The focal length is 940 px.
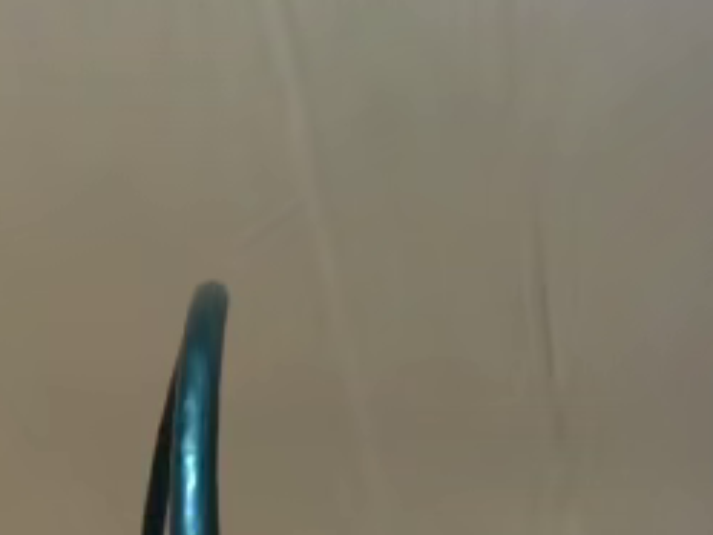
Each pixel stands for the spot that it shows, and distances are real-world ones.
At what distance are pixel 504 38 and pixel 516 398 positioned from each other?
23.5 centimetres

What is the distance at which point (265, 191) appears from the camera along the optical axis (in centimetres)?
62.5

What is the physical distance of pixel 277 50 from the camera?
0.582 m

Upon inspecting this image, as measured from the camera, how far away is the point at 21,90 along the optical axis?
0.642 m

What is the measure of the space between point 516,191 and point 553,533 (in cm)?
25.7

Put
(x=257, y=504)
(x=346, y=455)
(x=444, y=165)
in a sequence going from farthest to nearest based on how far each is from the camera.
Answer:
(x=257, y=504)
(x=346, y=455)
(x=444, y=165)

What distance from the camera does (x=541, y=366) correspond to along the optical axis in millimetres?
624

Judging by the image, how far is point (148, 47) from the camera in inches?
23.78

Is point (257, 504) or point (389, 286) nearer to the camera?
point (389, 286)

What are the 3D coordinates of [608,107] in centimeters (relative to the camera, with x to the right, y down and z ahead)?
(13.6, -8.7, 54.5)

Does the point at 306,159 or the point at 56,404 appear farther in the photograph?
the point at 56,404

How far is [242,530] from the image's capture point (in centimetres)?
76.2

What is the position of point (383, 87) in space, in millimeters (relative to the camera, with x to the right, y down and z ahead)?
(14, -107, 575)

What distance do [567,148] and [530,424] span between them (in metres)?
0.193

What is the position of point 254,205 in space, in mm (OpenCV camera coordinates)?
(-70, -41, 632)

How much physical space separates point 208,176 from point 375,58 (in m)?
0.141

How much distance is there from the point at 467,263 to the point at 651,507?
0.210m

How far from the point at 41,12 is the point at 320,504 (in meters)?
0.417

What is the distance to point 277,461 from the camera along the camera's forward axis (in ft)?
2.368

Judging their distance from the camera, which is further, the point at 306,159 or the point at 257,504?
the point at 257,504

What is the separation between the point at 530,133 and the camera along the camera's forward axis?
563mm

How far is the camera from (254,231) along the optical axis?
641 millimetres

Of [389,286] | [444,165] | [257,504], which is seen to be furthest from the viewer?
[257,504]
